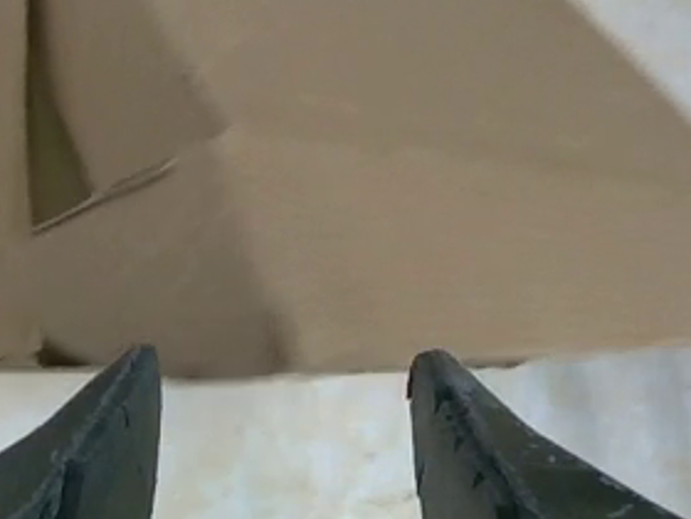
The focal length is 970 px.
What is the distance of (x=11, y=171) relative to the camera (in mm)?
288

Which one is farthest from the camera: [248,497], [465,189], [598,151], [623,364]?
[623,364]

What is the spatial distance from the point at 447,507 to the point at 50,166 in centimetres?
19.2

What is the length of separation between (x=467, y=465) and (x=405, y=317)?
0.097 metres

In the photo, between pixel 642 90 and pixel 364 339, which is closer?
pixel 364 339

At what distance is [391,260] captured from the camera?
0.705ft

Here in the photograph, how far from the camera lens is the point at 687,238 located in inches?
12.31

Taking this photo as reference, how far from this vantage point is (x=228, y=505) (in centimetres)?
38.0

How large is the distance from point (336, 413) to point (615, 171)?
16.8cm

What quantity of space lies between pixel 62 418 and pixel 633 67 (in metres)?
0.357

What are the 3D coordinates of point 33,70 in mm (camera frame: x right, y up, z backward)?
(-95, 57, -287)

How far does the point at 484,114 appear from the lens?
0.980 ft

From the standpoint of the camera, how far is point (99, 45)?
261mm

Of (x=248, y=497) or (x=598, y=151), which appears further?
(x=248, y=497)

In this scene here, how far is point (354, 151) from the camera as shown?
0.240 meters

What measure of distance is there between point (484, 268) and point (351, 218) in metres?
0.037

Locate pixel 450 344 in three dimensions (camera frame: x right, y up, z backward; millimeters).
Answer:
(22, -18, -205)

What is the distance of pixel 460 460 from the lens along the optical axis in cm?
11.1

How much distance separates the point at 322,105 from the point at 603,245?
0.090 meters

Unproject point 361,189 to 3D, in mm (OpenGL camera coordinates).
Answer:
(4, 17, -229)

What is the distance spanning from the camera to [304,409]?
411mm

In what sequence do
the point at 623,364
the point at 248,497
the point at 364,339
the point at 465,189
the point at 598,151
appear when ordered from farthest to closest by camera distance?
the point at 623,364 > the point at 248,497 > the point at 598,151 > the point at 465,189 > the point at 364,339
